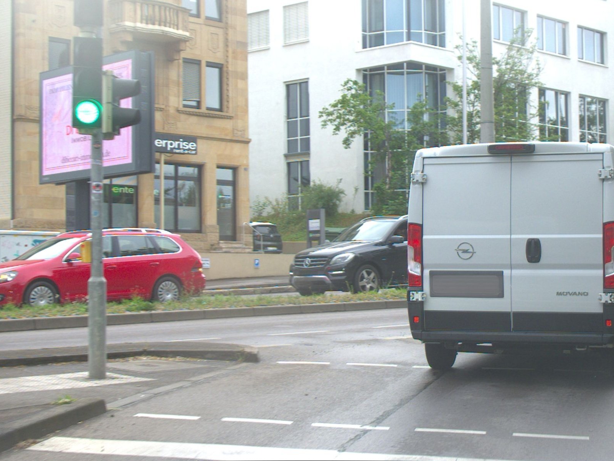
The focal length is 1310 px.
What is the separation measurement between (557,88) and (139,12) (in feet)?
83.3

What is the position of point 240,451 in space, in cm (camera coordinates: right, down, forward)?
(-42, 139, 835)

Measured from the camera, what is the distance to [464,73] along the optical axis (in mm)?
56581

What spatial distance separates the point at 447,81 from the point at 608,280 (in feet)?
152

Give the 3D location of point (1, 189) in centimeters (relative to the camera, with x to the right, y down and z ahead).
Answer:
(-979, -131, 4213)

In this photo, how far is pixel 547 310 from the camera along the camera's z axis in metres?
11.6

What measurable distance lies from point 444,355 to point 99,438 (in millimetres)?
4516

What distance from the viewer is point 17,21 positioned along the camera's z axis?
4164 centimetres

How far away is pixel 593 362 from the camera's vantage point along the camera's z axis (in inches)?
465

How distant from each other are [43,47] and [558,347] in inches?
1277

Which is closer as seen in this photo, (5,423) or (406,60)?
(5,423)

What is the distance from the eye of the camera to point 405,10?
5681cm

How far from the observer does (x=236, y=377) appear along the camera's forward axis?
11969 mm

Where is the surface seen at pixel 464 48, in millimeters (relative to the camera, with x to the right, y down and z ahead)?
(6767, -7777, 56474)

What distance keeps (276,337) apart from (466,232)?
5.02 metres

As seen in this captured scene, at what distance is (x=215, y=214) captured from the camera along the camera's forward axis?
46568 millimetres

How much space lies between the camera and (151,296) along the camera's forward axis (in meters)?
21.8

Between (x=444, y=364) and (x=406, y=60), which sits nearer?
(x=444, y=364)

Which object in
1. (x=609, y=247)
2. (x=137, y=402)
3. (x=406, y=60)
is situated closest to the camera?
(x=137, y=402)

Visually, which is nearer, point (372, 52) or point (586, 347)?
point (586, 347)

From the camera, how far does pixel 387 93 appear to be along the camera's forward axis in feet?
176

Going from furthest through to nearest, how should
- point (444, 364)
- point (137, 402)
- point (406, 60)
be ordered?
point (406, 60), point (444, 364), point (137, 402)

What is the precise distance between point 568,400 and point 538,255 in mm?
1296
